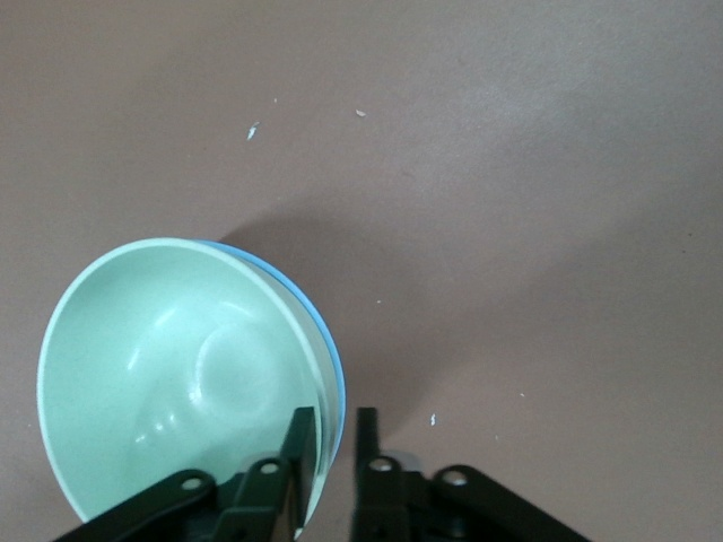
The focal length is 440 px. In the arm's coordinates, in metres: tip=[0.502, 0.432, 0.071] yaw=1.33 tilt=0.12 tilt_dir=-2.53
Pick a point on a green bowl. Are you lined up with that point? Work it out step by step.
Green bowl: pixel (184, 350)
Going straight down, the gripper lands at: (337, 425)
Offset right in the picture ~ -0.081 m
Offset up in the picture ~ 0.020 m
Picture right, in the arm's axes = (cos(yaw), sin(yaw)) = (cos(1.33), sin(1.33)) = (0.238, 0.971)
Picture up, in the arm's axes = (-sin(yaw), cos(yaw)) = (-0.971, 0.238)
Move = offset right * picture right + offset up * picture up = -0.081 * (0.238, 0.971) + 0.020 * (-0.971, 0.238) = (-0.039, -0.074) m
New position = tip + move = (0.502, 0.432) + (-0.039, -0.074) = (0.463, 0.358) m
Distance to move = sqrt((-0.039)**2 + (-0.074)**2) = 0.084 m
Lined up (within 0.02 m)? 0.084 >= 0.02, so no
